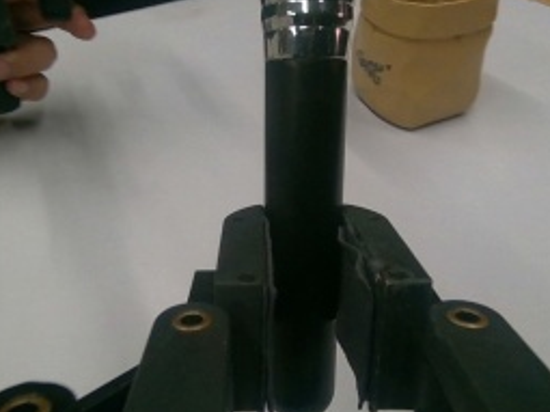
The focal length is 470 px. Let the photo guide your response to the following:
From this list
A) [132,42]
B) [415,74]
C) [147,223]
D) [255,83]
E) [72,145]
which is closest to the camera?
[147,223]

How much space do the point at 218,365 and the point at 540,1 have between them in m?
0.533

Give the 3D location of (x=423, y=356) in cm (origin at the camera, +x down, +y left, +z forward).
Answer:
(2.4, -2.3, 7.3)

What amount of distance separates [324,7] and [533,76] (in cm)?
31.3

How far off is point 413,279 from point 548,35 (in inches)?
15.16

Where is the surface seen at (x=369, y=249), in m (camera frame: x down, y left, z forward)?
(0.007, -0.016, 0.081)

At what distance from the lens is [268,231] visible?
3.46 inches

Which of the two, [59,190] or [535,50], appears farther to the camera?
[535,50]

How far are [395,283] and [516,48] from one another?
358mm

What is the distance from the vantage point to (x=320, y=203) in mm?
84

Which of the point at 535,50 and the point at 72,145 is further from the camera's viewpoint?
the point at 535,50

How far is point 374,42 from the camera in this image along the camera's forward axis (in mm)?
275

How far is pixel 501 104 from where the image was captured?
1.010 ft

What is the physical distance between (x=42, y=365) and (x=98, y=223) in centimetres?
8.3

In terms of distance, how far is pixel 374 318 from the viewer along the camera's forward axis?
74 millimetres

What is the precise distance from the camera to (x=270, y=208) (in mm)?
88

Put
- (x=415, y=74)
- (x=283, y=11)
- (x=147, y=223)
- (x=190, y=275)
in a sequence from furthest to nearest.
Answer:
1. (x=415, y=74)
2. (x=147, y=223)
3. (x=190, y=275)
4. (x=283, y=11)

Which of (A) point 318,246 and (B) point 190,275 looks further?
(B) point 190,275

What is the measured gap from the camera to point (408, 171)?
0.871 feet

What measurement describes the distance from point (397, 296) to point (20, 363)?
0.179m

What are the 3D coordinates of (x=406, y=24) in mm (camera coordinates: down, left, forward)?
(-96, -69, 252)

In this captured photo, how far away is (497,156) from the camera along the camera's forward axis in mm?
270

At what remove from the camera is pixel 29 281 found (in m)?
0.222
